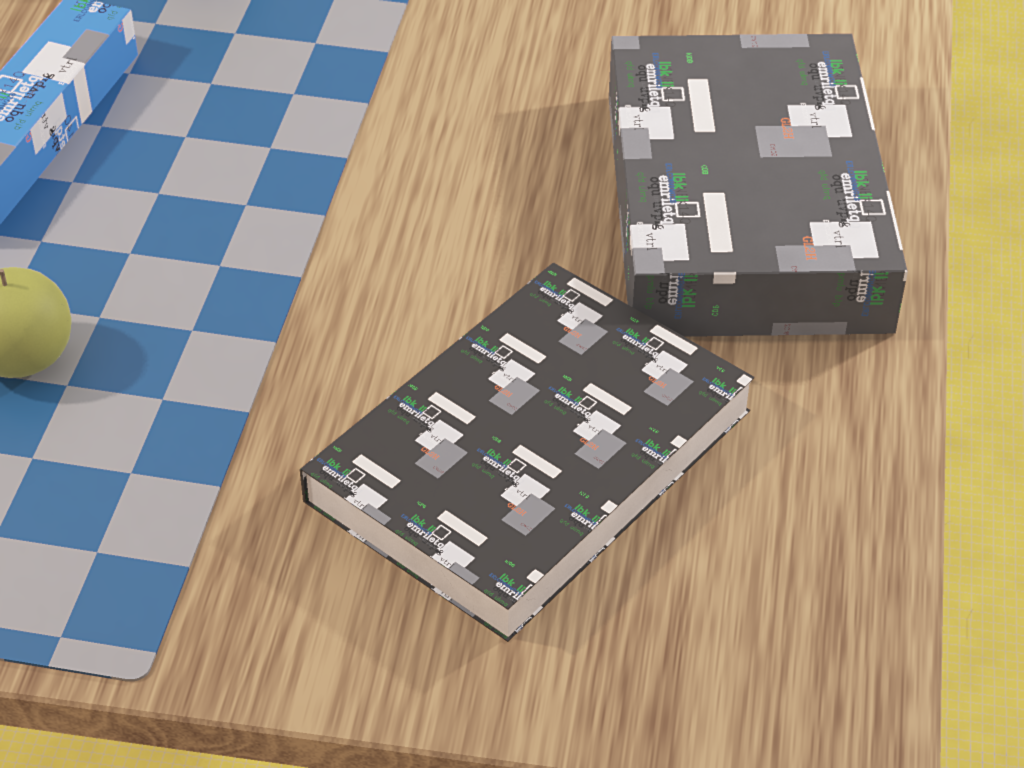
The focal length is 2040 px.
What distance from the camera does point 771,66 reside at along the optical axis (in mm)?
1227

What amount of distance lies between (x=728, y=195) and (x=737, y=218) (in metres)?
0.020

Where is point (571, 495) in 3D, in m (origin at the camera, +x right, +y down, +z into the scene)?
(0.030, 0.056, 1.020)

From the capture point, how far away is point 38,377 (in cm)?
110.9

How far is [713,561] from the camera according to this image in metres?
1.025

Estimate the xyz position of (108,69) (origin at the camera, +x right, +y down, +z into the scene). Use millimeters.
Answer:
(-251, -196, 1273)

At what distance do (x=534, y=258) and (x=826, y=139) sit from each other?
0.182 meters

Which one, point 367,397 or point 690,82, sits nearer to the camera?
point 367,397

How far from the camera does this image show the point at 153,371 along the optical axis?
3.649ft

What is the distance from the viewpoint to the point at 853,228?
1.126 meters

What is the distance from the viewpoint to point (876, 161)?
1166 mm

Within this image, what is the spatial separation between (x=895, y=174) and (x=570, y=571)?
371 mm

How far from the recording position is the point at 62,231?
1.191 meters

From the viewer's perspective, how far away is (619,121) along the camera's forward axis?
1193 mm

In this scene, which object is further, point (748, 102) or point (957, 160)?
point (957, 160)

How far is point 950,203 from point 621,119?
1079mm

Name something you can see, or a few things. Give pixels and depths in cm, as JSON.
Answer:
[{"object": "box", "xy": [752, 186], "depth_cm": 115.1}]

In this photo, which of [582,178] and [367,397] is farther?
[582,178]
